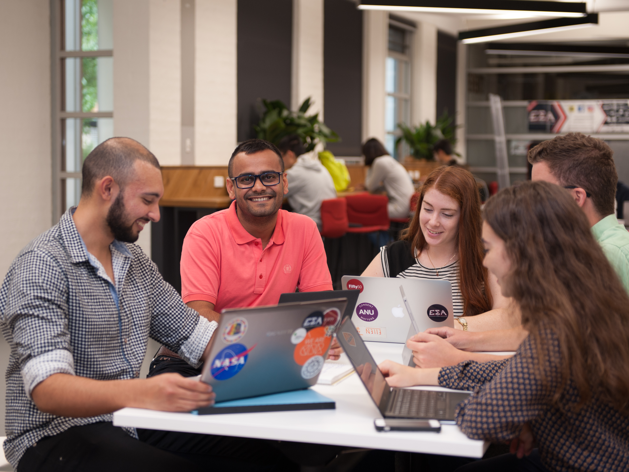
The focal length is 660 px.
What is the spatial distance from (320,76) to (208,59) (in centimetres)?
226

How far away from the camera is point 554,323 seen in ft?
4.50

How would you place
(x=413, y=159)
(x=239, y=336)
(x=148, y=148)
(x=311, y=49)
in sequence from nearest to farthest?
1. (x=239, y=336)
2. (x=148, y=148)
3. (x=311, y=49)
4. (x=413, y=159)

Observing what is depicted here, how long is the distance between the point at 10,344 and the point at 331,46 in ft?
24.3

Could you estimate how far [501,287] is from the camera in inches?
58.2

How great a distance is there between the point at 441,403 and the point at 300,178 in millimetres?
4334

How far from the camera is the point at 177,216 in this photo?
563 cm

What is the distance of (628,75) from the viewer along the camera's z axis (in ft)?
38.9

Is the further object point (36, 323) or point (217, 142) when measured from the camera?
point (217, 142)

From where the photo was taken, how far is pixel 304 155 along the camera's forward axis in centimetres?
614

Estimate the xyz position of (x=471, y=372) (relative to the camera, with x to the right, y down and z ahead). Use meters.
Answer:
(0.40, 0.35, 1.67)

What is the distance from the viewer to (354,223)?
6.33 m

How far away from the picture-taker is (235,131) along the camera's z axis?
21.6 feet

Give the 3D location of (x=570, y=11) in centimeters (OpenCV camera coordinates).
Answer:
(241, -211, 618)

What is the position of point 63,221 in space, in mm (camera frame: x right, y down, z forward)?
(-655, -38, 1713)

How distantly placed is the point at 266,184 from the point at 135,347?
3.07 feet

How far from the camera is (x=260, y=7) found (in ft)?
23.1

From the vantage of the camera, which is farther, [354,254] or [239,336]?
[354,254]

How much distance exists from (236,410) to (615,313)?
0.85 m

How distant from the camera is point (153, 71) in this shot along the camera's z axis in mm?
5528

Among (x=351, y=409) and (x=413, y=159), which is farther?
(x=413, y=159)

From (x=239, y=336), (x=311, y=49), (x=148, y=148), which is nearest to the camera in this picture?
(x=239, y=336)

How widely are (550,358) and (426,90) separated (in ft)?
34.0
